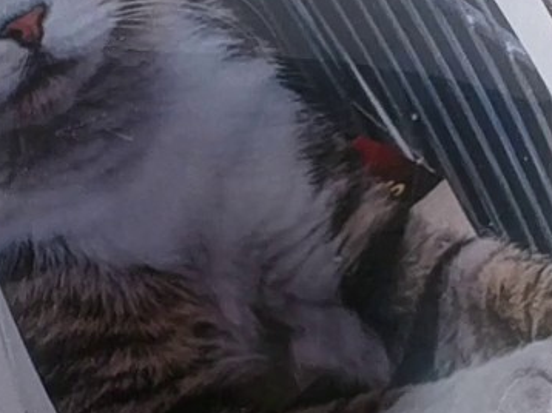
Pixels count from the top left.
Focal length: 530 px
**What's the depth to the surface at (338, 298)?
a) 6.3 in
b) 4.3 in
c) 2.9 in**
b) 4.3 in

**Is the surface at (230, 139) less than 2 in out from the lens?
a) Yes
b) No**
b) No

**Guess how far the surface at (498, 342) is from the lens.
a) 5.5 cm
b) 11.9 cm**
b) 11.9 cm

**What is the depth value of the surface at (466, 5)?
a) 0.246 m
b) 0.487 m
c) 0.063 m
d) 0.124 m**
d) 0.124 m

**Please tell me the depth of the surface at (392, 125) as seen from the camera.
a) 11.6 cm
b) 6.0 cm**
a) 11.6 cm

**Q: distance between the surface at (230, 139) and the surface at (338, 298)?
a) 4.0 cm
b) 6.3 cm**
a) 4.0 cm

